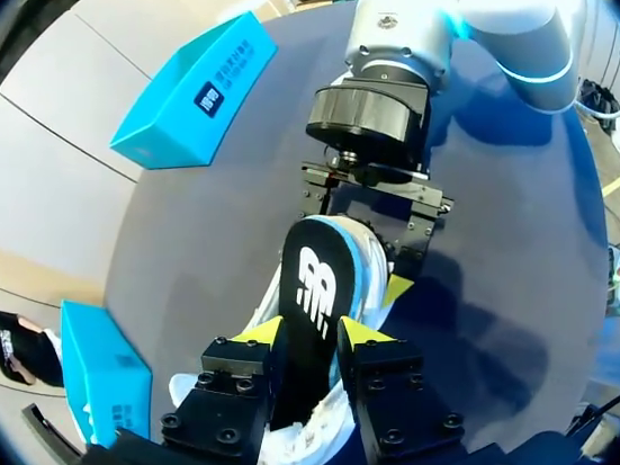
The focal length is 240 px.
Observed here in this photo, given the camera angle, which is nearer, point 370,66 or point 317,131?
point 317,131

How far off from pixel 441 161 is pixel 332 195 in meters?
0.139

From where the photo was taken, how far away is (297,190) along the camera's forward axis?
0.303 meters

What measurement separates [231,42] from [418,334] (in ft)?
1.868

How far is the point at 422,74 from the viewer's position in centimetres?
13.9

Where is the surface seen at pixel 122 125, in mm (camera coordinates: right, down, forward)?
(-477, -266, 414)

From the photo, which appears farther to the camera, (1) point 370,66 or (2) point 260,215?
(2) point 260,215

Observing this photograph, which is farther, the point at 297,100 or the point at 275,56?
the point at 275,56

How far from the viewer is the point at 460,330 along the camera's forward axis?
18.2 centimetres

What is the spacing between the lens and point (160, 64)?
1.324 m

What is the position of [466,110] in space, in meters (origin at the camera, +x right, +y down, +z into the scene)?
(0.213, -0.164, 0.241)

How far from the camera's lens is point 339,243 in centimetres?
13.1

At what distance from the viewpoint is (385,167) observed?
0.549ft

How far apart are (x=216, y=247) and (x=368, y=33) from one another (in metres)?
0.321

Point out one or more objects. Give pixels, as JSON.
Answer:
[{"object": "insole", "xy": [305, 340]}]

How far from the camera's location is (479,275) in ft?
0.623

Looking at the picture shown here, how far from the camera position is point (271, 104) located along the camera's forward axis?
1.268 ft

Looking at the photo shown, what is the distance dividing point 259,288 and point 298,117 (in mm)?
263
